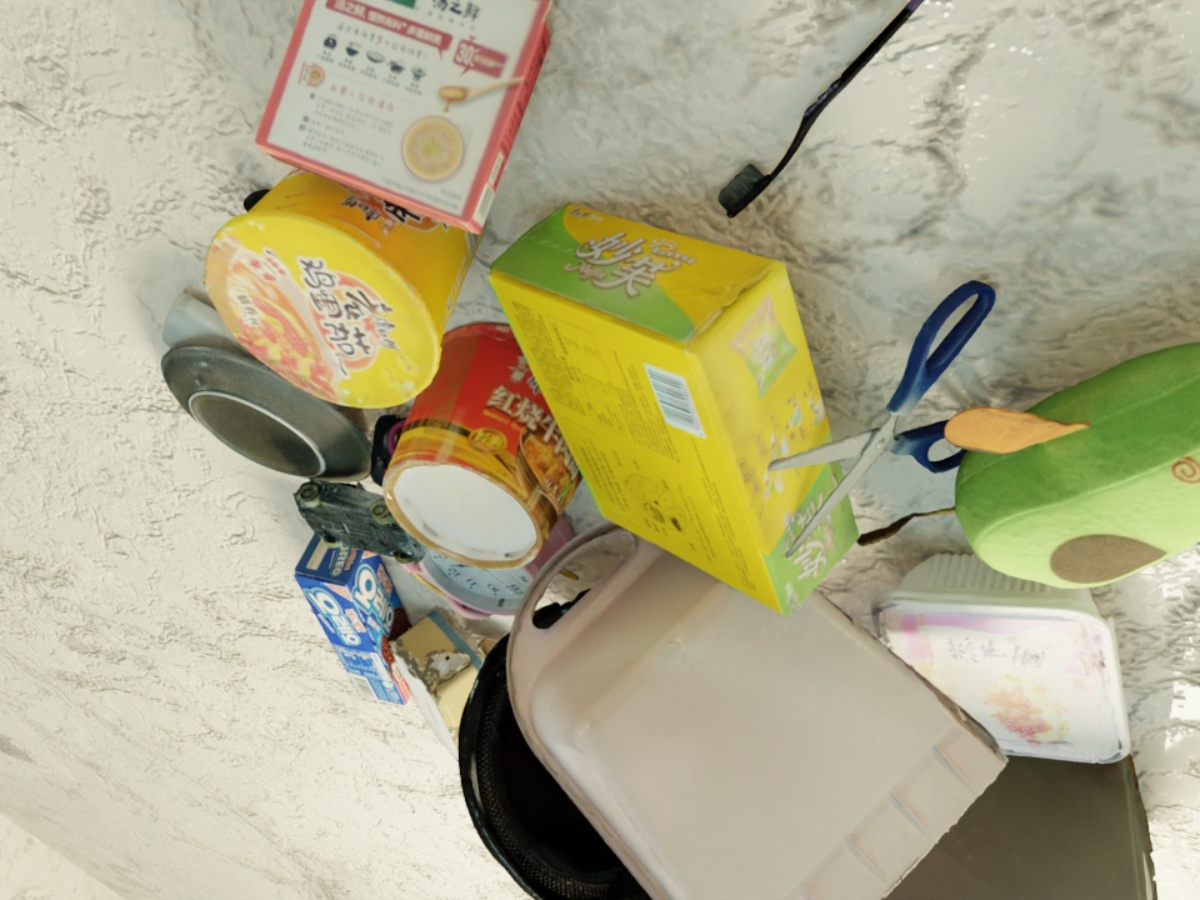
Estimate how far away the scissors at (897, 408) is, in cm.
59.4
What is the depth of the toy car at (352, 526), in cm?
85.8
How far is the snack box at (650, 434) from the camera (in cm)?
63.3
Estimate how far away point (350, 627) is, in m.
1.024
